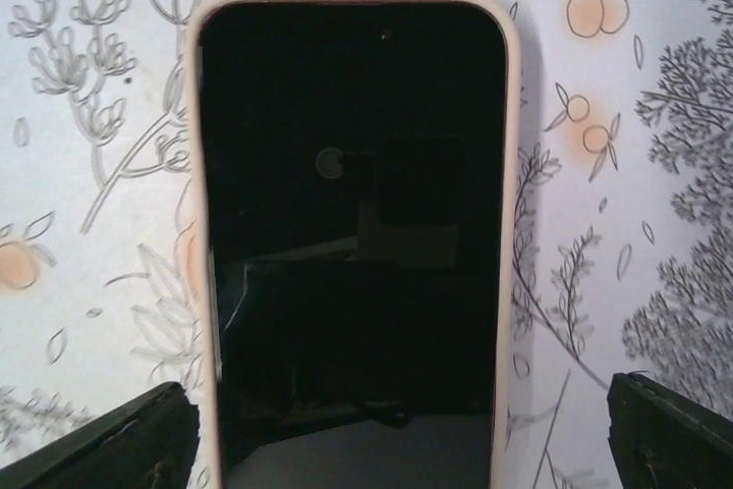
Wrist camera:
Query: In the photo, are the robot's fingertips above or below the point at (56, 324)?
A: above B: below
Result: B
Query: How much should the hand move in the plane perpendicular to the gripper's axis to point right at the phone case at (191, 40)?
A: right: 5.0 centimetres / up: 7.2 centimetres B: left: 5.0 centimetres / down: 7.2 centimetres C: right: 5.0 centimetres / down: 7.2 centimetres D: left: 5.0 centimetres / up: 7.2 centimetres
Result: D
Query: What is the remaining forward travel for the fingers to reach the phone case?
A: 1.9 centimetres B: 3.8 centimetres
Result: B
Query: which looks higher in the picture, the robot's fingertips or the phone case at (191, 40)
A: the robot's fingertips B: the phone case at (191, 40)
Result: B
